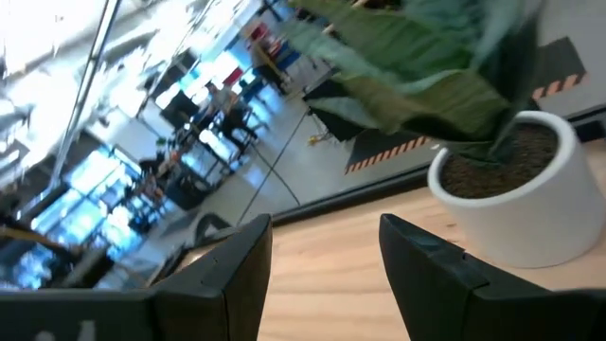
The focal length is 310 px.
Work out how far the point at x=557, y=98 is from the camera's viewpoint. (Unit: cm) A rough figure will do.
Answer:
134 cm.
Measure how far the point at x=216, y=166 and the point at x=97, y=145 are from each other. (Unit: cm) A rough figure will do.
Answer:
163 cm.
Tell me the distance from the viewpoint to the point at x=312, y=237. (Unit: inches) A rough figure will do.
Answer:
18 in.
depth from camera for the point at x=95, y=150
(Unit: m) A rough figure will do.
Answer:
4.24 m.
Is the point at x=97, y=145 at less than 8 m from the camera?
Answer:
Yes.
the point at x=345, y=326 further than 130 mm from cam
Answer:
Yes.
